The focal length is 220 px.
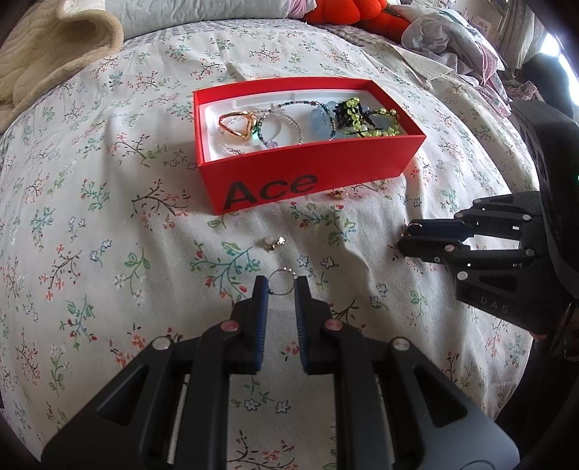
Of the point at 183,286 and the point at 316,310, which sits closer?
the point at 316,310

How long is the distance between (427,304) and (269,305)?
115mm

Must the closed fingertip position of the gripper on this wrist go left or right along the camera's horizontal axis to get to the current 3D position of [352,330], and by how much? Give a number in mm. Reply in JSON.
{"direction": "right", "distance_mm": 27}

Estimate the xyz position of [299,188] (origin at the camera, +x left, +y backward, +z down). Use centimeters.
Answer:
(-1.4, -16.6, -2.9)

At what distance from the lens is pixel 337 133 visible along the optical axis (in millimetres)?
152

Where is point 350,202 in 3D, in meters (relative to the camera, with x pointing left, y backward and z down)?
(-0.053, -0.163, -0.020)

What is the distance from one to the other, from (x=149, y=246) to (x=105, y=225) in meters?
0.052

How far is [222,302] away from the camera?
5.25 inches

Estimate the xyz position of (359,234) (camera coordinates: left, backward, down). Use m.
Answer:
(-0.059, -0.157, 0.005)

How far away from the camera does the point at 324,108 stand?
15.6cm

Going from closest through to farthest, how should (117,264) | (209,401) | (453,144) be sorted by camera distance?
(209,401) < (117,264) < (453,144)

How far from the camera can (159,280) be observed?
13.3cm

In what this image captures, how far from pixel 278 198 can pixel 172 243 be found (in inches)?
3.32

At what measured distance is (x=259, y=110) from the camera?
0.169 meters

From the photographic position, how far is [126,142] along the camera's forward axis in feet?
0.583

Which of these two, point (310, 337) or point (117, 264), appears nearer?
point (310, 337)

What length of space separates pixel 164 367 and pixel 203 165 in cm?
10.0

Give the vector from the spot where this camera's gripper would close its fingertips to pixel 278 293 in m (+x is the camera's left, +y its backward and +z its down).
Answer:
(0.001, -0.010, 0.008)

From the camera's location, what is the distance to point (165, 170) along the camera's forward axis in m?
0.172

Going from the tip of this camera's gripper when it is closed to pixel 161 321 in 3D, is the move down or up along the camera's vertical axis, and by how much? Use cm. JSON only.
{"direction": "down", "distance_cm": 2.6}

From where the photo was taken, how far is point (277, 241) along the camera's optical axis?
0.514 ft

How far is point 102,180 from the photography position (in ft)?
0.525

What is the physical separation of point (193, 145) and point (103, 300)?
0.155 meters

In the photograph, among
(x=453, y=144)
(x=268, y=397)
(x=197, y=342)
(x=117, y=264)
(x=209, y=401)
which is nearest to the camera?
(x=209, y=401)

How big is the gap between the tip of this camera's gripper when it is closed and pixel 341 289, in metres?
0.045

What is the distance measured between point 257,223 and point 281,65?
1.042ft

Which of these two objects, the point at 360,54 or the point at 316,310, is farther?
the point at 360,54
